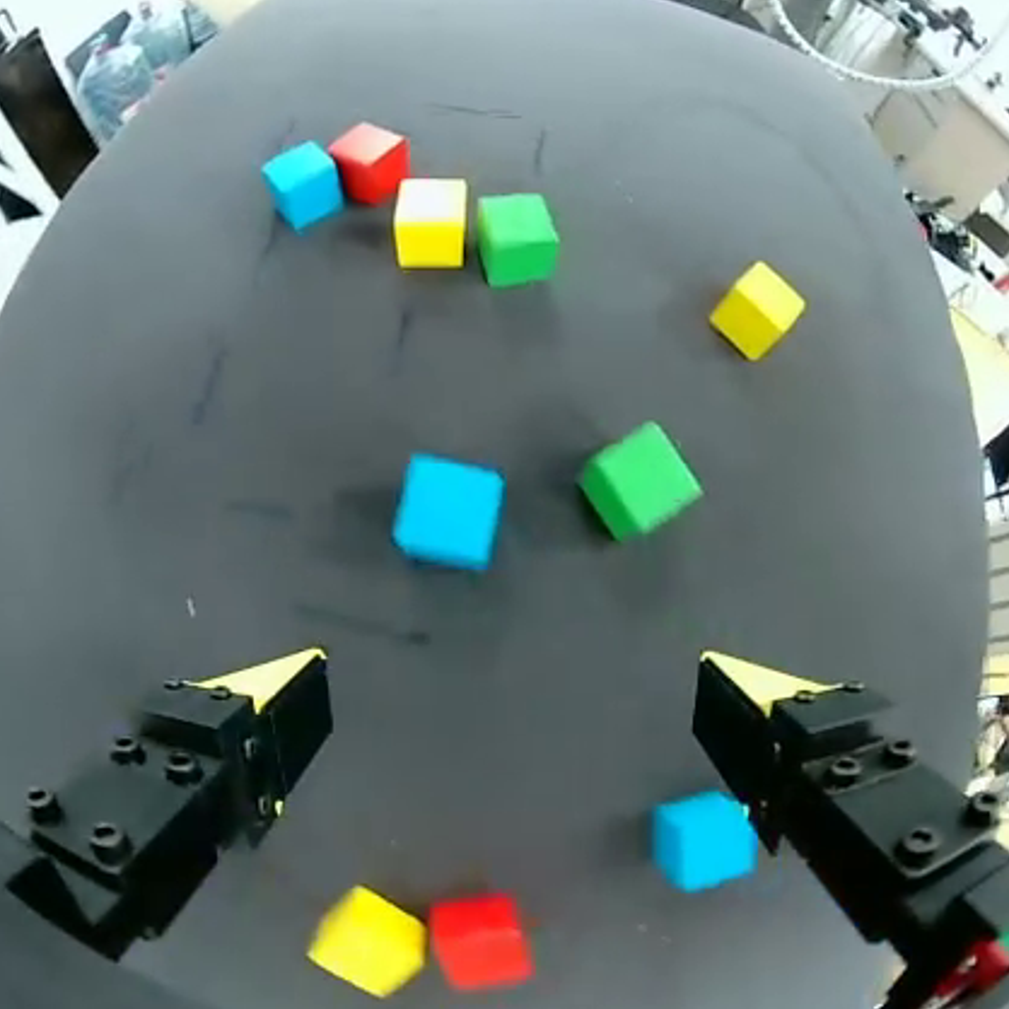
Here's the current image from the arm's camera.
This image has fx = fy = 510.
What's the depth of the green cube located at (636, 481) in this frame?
Around 175 mm.
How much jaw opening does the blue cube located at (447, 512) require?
I'd put it at 32 mm.
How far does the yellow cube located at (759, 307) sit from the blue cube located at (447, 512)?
Estimated: 166 mm.
